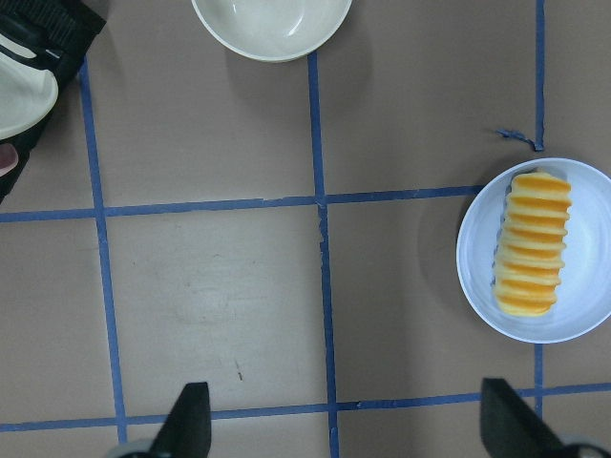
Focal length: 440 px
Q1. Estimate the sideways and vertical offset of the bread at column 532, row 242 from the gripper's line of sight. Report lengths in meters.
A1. Right: 0.213 m, then up: 0.012 m.

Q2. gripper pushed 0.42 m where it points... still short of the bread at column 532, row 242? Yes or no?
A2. No.

